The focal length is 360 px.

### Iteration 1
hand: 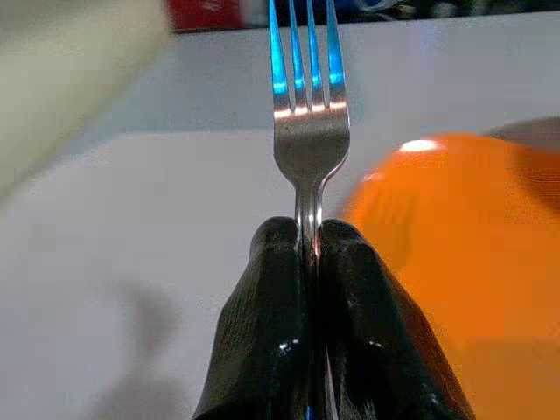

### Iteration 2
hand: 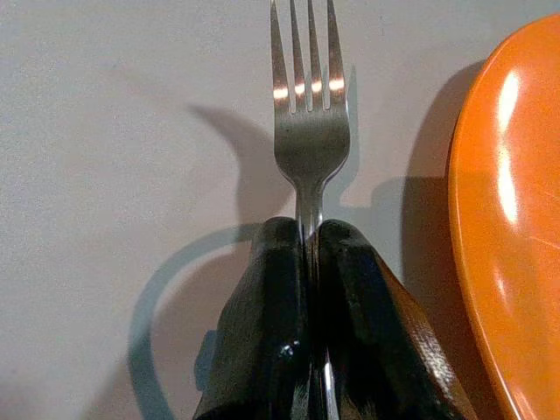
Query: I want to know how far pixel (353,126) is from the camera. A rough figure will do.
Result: 13 cm.
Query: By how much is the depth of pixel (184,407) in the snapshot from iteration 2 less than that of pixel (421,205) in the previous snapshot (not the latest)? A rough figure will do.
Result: 12 cm.
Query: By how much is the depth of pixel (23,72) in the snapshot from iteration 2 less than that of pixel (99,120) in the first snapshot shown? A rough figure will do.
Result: 23 cm.
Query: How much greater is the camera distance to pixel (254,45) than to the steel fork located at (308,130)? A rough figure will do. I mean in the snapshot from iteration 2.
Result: 3 cm.
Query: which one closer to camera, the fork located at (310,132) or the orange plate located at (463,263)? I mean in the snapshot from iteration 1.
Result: The fork.
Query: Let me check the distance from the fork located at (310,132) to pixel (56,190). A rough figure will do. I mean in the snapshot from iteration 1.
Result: 25 cm.
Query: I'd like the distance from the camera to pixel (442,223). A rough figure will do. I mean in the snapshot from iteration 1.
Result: 20 cm.
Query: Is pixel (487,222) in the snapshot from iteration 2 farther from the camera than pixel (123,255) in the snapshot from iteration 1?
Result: Nope.
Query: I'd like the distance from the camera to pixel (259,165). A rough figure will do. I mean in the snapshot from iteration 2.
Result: 12 cm.
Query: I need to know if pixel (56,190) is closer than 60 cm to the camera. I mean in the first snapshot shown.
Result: Yep.
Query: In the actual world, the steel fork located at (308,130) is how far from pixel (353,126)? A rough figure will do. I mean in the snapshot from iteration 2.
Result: 2 cm.
